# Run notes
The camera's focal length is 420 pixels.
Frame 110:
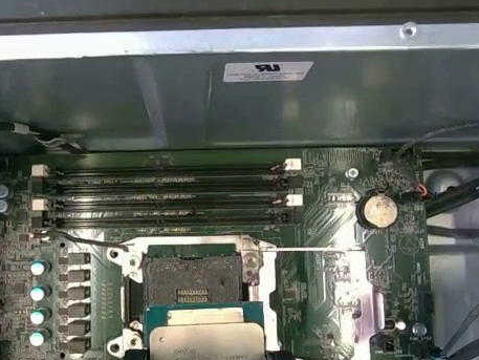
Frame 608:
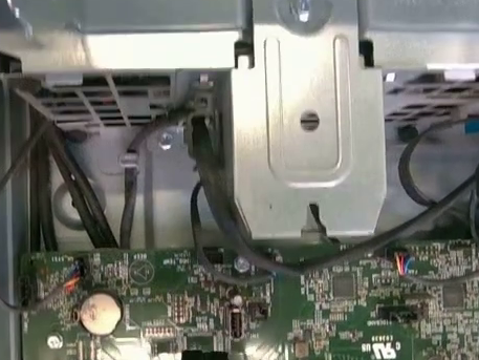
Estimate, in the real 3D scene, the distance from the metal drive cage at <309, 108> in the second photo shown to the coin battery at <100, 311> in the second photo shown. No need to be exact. Roughly 13 cm.
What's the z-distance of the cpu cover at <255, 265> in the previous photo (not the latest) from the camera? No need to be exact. It's roughly 24 cm from the lens.
